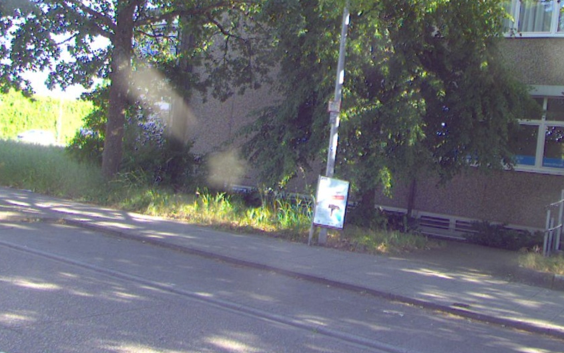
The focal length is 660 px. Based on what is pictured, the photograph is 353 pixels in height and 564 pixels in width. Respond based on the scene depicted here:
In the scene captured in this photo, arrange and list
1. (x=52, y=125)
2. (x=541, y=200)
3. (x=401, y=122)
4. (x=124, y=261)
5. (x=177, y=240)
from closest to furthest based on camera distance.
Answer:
1. (x=124, y=261)
2. (x=177, y=240)
3. (x=401, y=122)
4. (x=541, y=200)
5. (x=52, y=125)

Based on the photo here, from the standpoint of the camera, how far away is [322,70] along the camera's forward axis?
14.0 m

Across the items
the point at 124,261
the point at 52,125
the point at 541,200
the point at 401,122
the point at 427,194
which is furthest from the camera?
the point at 52,125

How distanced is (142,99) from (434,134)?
1204 centimetres

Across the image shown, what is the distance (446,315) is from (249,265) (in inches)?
120

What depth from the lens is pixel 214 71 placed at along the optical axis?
25.2 metres

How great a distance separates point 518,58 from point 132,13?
35.9ft

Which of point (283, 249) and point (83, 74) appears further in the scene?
point (83, 74)

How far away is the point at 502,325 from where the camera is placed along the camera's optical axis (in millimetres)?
7739

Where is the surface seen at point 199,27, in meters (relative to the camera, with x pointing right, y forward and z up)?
(-3.17, 25.61, 5.51)

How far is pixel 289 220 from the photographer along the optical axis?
12.9 meters

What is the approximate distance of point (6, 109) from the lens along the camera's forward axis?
74.5 metres

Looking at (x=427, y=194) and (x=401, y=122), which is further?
(x=427, y=194)

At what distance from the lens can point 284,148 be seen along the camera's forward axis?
1464 cm

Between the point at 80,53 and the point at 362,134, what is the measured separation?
33.0 ft

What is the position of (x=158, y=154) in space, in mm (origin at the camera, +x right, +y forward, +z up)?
(-3283, 17734, 571)

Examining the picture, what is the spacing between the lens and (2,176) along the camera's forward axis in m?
16.9

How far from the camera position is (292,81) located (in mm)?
14795

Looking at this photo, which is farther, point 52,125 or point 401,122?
point 52,125

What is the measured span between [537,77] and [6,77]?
1535 centimetres

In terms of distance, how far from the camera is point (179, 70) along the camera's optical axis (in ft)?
72.1

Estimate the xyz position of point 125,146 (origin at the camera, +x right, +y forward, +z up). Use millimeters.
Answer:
(-4349, 18550, 822)

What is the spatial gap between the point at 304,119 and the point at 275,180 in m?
1.49
